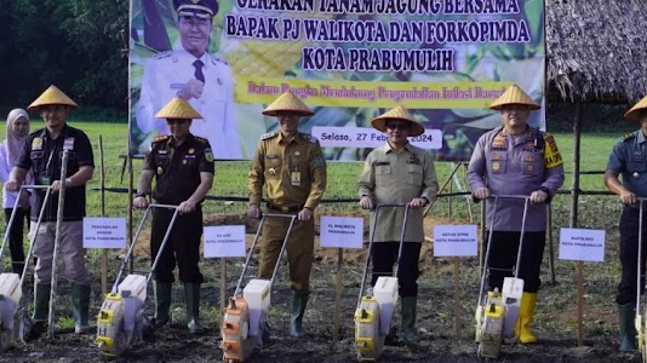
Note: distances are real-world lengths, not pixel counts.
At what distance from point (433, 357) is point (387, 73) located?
3.64m

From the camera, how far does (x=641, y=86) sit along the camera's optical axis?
10667mm

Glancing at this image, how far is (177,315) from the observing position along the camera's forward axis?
861 cm

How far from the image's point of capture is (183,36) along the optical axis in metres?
9.71

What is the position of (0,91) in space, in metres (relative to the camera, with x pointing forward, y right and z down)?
(53.85, -17.45, -4.88)

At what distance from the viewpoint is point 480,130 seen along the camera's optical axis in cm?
984

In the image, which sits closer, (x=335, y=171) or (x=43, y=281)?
(x=43, y=281)

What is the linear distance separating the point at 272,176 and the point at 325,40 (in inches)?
101

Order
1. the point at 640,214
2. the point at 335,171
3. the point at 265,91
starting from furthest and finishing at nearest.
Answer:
the point at 335,171 → the point at 265,91 → the point at 640,214

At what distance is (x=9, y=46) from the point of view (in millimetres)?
54285

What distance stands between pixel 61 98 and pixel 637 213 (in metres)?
4.47

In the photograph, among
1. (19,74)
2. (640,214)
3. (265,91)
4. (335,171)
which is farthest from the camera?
(19,74)

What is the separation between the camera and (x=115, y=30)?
48.7 meters

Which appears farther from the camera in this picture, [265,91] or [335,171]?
[335,171]

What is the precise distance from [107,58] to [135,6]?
42.9 meters

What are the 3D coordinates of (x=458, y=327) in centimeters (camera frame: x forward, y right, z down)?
(754, 103, 112)

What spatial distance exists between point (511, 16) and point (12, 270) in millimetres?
5659

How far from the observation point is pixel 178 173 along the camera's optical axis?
7.83m

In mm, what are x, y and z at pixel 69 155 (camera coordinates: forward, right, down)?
(7750, -1979, -203)

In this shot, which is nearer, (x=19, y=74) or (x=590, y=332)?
(x=590, y=332)

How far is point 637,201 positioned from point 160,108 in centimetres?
467

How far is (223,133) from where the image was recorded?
979 cm

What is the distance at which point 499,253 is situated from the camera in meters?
7.59
